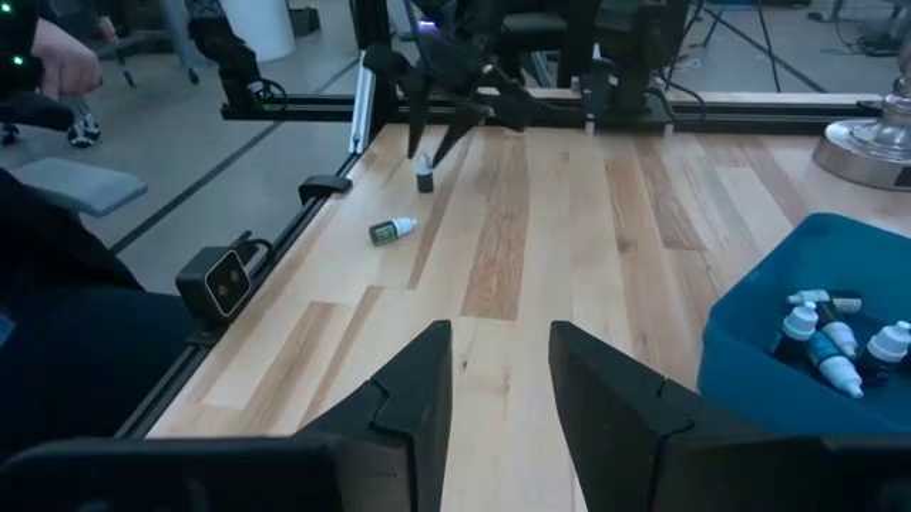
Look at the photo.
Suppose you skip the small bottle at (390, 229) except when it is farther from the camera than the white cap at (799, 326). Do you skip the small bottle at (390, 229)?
No.
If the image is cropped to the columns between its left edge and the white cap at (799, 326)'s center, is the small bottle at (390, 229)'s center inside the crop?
Yes.
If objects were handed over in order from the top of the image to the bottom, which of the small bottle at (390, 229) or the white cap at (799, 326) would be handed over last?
The white cap.
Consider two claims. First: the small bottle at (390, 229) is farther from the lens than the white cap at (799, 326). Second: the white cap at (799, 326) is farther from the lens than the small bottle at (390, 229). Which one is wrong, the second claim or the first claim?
The second claim.
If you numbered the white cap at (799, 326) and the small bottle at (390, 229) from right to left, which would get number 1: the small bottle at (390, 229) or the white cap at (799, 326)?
The white cap.
